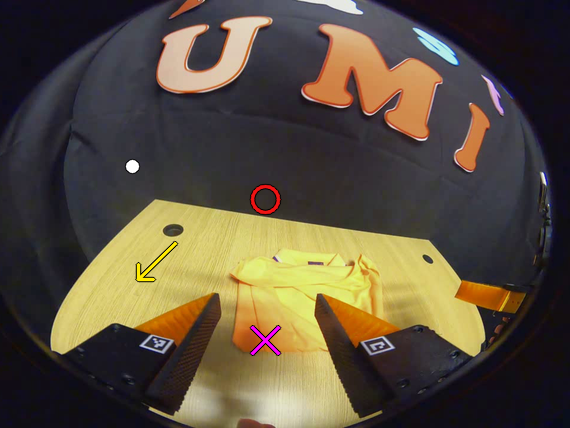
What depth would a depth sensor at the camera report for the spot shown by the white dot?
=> The spot shown by the white dot sits 16.7 in from the camera.
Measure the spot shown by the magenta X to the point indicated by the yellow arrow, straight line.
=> distance from the spot shown by the magenta X to the point indicated by the yellow arrow is roughly 11.0 in
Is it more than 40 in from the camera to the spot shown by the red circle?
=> no
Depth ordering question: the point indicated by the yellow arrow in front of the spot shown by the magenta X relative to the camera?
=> no
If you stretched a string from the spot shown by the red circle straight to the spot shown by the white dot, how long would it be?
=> As the crow flies, the spot shown by the red circle to the spot shown by the white dot is 17.3 in.
